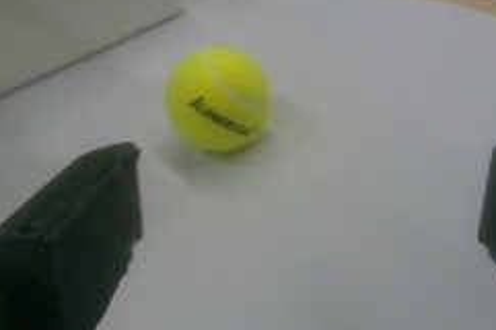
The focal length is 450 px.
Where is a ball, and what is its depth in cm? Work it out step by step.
Location: (219, 95)
Endpoints: (165, 99), (270, 99)
Apparent size = 270 - 165 = 105 px
Physical size ≈ 6.4 cm
Distance = focal length × physical size / apparent size = 450 × 6.4 / 105 = 27.4 cm
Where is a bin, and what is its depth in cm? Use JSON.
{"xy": [21, 13], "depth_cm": 35.5}
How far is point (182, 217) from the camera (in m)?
0.262
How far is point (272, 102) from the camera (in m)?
0.341
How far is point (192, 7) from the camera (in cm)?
47.9
